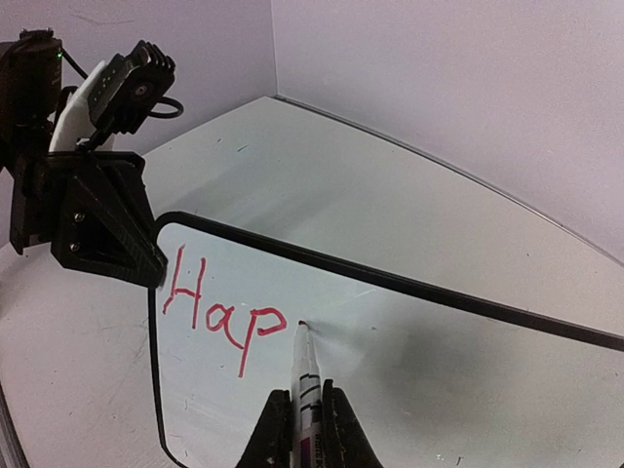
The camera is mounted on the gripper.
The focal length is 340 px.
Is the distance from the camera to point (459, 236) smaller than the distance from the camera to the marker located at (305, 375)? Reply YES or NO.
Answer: NO
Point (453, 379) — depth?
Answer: 0.124 m
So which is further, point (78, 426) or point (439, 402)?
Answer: point (78, 426)
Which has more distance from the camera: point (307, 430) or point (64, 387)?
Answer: point (64, 387)
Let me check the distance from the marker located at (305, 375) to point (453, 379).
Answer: 0.068 m
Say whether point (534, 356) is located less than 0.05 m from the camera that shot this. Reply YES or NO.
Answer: NO
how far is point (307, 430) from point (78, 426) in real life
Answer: 0.324 m
